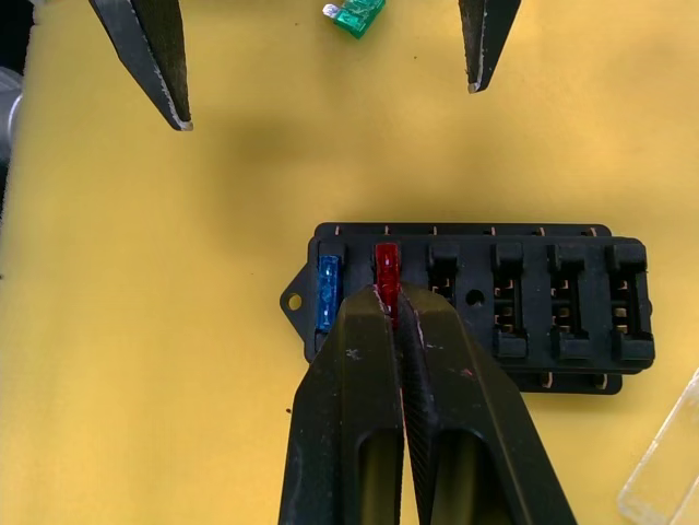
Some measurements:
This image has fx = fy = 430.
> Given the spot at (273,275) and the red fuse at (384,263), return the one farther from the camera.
The spot at (273,275).
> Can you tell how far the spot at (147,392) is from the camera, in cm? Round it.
14 centimetres.
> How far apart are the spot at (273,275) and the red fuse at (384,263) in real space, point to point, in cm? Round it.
5 centimetres.
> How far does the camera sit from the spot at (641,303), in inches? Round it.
4 inches.
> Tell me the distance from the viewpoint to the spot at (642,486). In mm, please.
124 millimetres.
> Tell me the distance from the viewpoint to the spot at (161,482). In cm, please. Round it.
14 centimetres.
